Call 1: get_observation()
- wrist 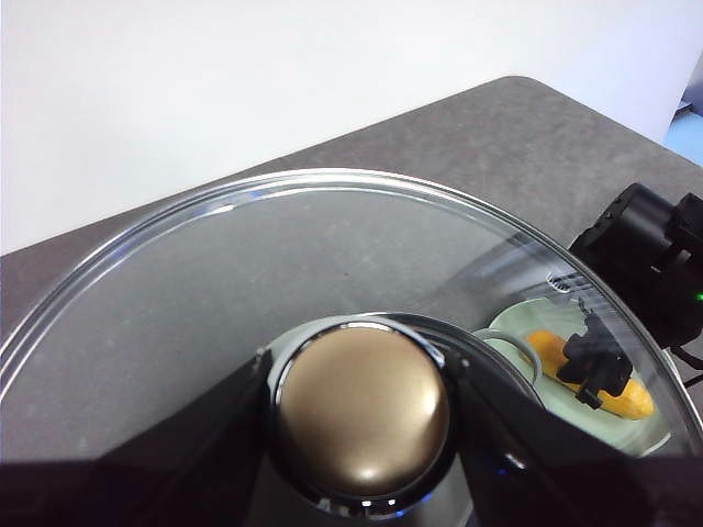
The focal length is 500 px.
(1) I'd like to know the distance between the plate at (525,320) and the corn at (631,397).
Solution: 11.6 cm
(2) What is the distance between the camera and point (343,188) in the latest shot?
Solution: 20.9 cm
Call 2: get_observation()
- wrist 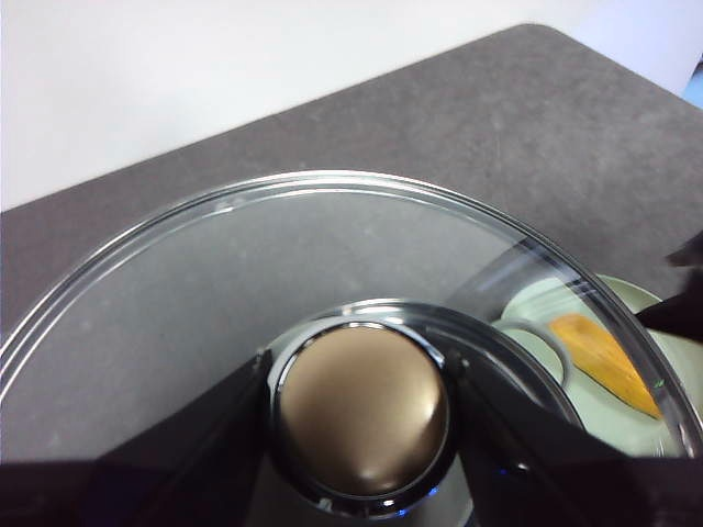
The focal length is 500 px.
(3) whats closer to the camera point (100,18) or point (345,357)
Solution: point (345,357)
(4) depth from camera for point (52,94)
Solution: 56.9 cm
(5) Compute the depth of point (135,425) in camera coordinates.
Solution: 46.2 cm
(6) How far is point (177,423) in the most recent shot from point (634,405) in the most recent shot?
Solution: 47.4 cm
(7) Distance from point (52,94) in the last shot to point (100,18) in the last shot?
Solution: 10.4 cm
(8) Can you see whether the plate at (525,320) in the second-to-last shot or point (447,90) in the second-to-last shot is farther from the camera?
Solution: point (447,90) in the second-to-last shot
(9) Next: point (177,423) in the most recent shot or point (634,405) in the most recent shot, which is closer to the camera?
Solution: point (177,423) in the most recent shot
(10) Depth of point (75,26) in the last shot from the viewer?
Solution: 53.7 cm
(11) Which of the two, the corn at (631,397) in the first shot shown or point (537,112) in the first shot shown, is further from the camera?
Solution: point (537,112) in the first shot shown
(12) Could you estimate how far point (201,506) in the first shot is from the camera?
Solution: 8.2 cm
